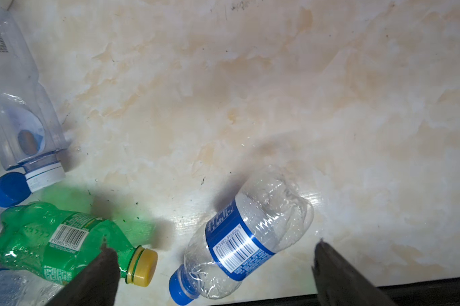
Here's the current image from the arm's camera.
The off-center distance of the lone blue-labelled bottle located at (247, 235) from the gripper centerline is 0.03m to the right.
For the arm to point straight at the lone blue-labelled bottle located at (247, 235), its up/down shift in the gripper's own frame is 0.07m down.
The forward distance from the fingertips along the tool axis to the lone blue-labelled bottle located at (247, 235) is 0.07m.
